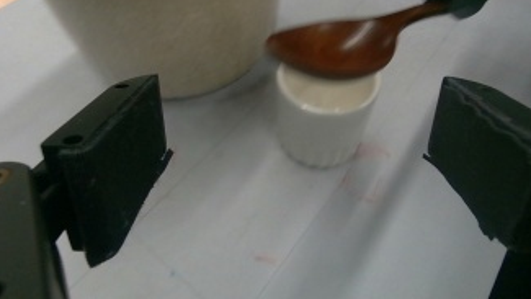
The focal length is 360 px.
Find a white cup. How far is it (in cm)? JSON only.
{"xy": [319, 118], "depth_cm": 20.8}
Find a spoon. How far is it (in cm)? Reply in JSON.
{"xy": [342, 49], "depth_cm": 18.6}
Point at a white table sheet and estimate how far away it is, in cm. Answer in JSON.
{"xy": [273, 242], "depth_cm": 22.9}
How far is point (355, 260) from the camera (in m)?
0.222
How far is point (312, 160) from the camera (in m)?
0.250
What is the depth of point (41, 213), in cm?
6.1
